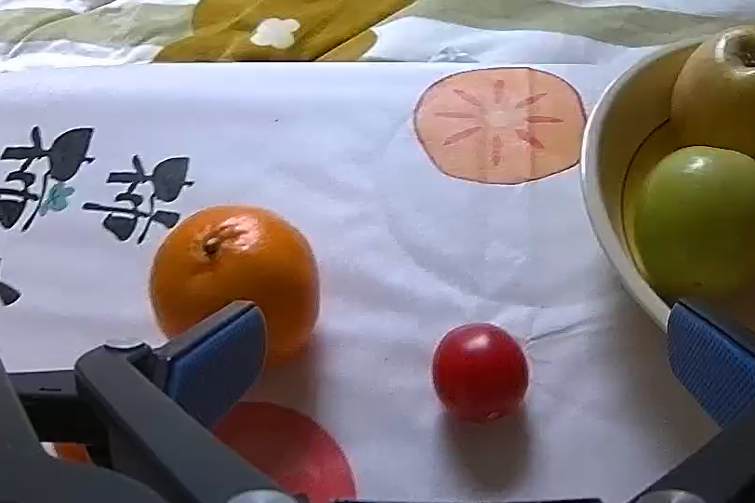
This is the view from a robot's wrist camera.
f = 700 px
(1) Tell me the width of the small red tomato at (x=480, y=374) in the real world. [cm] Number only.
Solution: 3.1
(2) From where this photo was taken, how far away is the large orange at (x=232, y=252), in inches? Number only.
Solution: 8.5
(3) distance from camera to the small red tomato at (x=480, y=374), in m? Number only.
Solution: 0.213
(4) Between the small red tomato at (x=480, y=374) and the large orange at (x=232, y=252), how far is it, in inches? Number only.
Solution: 3.5
